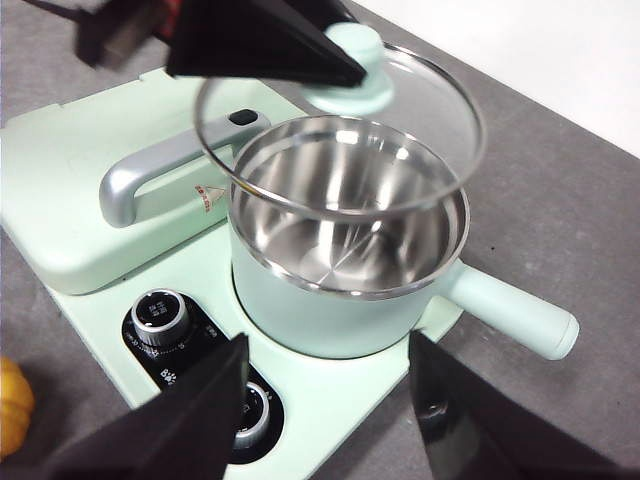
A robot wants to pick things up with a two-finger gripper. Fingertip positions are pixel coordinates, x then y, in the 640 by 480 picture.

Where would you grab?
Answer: [[162, 286], [165, 363]]

